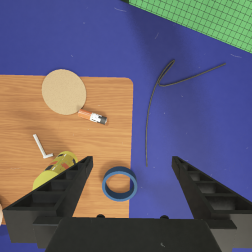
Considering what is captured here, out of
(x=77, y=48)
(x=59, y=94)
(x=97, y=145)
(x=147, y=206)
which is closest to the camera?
(x=77, y=48)

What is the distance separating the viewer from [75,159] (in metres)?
0.402

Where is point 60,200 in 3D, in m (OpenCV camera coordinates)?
(-0.041, 0.047, 0.100)

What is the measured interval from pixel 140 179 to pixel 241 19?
1.394 meters

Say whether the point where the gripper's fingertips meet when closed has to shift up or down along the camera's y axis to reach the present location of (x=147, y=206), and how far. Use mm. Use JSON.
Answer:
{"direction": "down", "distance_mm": 192}

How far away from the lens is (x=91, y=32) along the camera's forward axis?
1.084 ft

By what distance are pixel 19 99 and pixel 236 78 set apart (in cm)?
49.8

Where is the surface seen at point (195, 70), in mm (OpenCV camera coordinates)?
(154, -123, 347)

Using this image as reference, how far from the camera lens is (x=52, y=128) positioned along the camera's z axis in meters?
0.390

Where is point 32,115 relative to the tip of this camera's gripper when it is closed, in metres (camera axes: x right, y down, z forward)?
(-0.232, -0.065, 0.209)

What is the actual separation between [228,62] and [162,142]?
0.746 ft

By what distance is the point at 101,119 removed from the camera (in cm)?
36.3

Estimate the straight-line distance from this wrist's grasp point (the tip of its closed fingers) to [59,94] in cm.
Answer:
27.2

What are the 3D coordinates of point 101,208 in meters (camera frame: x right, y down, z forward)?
(-0.069, 0.236, 0.454)

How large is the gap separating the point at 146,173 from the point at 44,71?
350 millimetres

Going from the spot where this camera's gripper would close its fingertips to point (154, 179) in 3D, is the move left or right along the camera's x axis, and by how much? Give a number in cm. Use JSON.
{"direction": "right", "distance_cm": 6.9}

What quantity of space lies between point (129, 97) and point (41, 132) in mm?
235

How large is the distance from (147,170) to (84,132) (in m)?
0.191

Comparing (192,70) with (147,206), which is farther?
(147,206)

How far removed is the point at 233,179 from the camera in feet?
1.381

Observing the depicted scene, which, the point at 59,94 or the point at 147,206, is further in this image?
the point at 147,206

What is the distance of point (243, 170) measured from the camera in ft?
1.357

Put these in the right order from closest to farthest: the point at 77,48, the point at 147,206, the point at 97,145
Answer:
the point at 77,48 < the point at 97,145 < the point at 147,206

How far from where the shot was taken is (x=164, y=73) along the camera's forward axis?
13.68 inches

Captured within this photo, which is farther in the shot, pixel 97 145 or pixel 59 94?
pixel 97 145

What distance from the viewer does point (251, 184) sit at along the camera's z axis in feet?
1.393

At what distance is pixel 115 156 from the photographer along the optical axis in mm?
408
